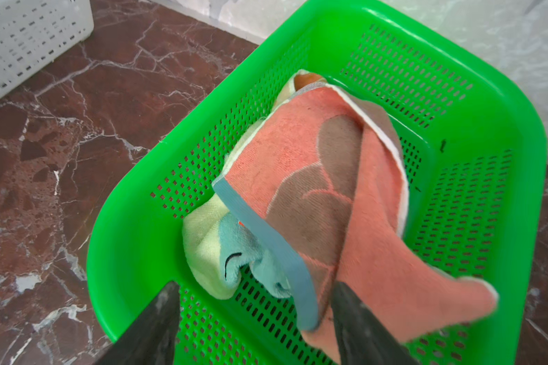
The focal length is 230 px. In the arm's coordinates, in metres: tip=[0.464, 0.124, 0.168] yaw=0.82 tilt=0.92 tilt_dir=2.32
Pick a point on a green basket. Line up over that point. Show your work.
Green basket: at (466, 120)
Spot straight below the gripper: (237, 286)
Error right in the picture: about 0.262 m
Error up in the picture: about 0.159 m
Picture right, in the arm's axes = (cos(yaw), sin(yaw)) = (cos(0.82), sin(0.82)) = (0.682, 0.731)
Picture up, in the arm's axes = (-sin(yaw), cos(yaw)) = (-0.731, 0.682)
Move = error right * picture right + error up * picture up = 0.262 * (0.682, 0.731) + 0.159 * (-0.731, 0.682) = (0.062, 0.300) m
Goal = tip + move = (0.464, 0.124) + (0.062, 0.300) = (0.526, 0.424) m
Length of the move = sqrt(0.062^2 + 0.300^2) = 0.306 m
Lined up before the move (within 0.02 m)? 0.306 >= 0.02, so no
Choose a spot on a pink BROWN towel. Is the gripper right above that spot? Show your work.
Pink BROWN towel: at (311, 183)
Spot straight below the gripper: (237, 286)
Error right in the picture: about 0.049 m
Error up in the picture: about 0.063 m
Picture right, in the arm's axes = (cos(yaw), sin(yaw)) = (cos(0.82), sin(0.82)) = (0.682, 0.731)
Picture up, in the arm's axes = (-sin(yaw), cos(yaw)) = (-0.731, 0.682)
Move = error right * picture right + error up * picture up = 0.049 * (0.682, 0.731) + 0.063 * (-0.731, 0.682) = (-0.013, 0.079) m
Goal = tip + move = (0.464, 0.124) + (-0.013, 0.079) = (0.451, 0.203) m
Length of the move = sqrt((-0.013)^2 + 0.079^2) = 0.080 m
Lined up (within 0.02 m)? 0.080 >= 0.02, so no
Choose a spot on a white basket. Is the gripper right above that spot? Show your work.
White basket: at (10, 13)
Spot straight below the gripper: (237, 286)
Error right in the picture: about -0.222 m
Error up in the picture: about 0.221 m
Picture right, in the arm's axes = (cos(yaw), sin(yaw)) = (cos(0.82), sin(0.82)) = (0.682, 0.731)
Picture up, in the arm's axes = (-sin(yaw), cos(yaw)) = (-0.731, 0.682)
Move = error right * picture right + error up * picture up = -0.222 * (0.682, 0.731) + 0.221 * (-0.731, 0.682) = (-0.313, -0.012) m
Goal = tip + move = (0.464, 0.124) + (-0.313, -0.012) = (0.151, 0.112) m
Length of the move = sqrt((-0.313)^2 + (-0.012)^2) = 0.313 m
Lined up (within 0.02 m)? 0.313 >= 0.02, so no
